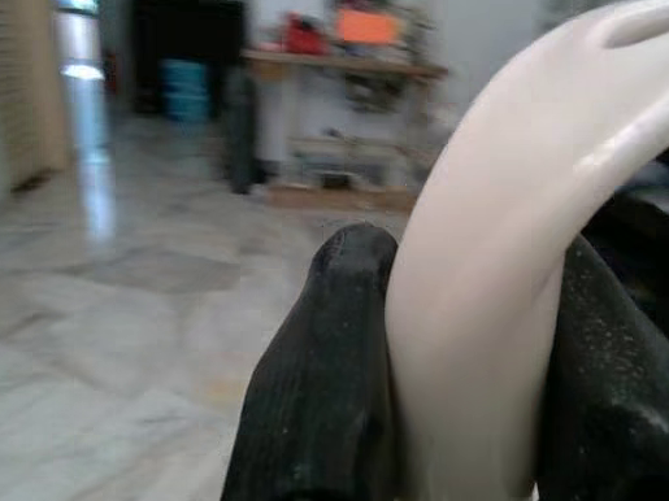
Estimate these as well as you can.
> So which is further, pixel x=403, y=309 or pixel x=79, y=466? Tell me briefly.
Between pixel x=403, y=309 and pixel x=79, y=466, the greater distance from the camera belongs to pixel x=79, y=466.
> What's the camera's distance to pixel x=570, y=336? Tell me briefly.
Relative to the camera, pixel x=570, y=336 sits at a depth of 60 mm.
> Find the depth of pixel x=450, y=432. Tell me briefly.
From where the picture was taken, pixel x=450, y=432 is about 62 mm away.
